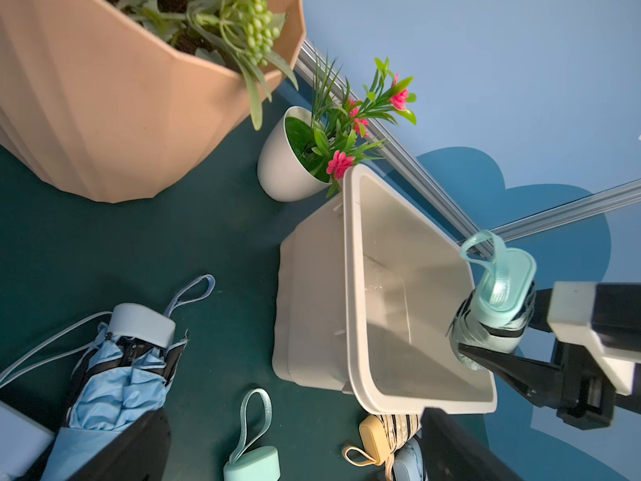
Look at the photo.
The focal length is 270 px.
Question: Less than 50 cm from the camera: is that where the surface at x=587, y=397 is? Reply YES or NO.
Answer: YES.

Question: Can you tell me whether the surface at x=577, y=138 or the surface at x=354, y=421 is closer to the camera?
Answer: The surface at x=354, y=421.

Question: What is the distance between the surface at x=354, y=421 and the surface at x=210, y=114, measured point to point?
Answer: Roughly 37.4 cm.

